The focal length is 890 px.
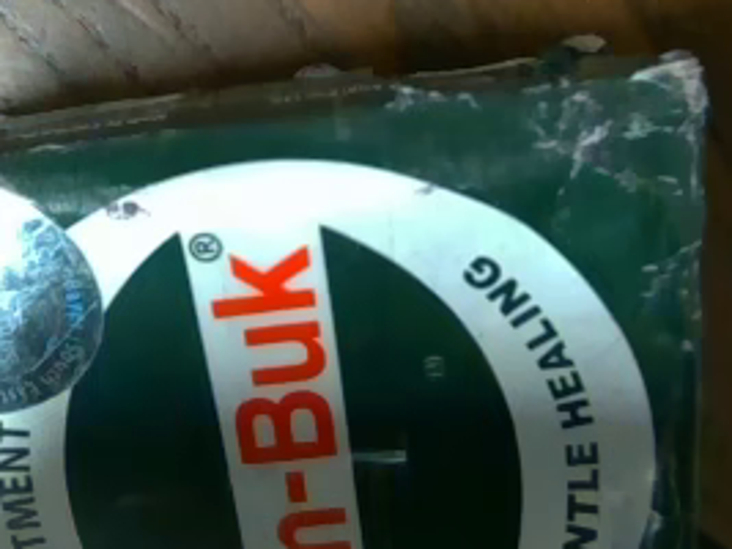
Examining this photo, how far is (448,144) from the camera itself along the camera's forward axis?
63 millimetres

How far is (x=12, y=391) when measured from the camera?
0.07m

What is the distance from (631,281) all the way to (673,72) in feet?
0.05

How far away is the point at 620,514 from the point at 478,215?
0.089 feet

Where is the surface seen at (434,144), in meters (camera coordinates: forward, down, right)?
(0.063, -0.009, 0.005)

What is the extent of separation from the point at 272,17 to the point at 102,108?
1.8 cm

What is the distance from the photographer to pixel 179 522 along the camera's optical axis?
0.230ft

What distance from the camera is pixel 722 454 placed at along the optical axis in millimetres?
97

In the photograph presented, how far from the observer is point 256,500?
70 mm

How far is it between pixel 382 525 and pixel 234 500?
0.01 m

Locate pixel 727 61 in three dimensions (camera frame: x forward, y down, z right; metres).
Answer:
(0.084, -0.020, 0.033)

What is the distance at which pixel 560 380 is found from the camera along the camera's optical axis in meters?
0.07

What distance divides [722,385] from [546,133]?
0.04 metres

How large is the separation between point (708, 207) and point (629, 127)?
0.096 feet

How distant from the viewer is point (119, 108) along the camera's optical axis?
0.07 metres

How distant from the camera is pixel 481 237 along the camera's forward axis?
6.5 centimetres

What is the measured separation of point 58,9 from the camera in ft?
0.26

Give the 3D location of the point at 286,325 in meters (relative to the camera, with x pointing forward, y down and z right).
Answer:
(0.066, 0.004, -0.006)
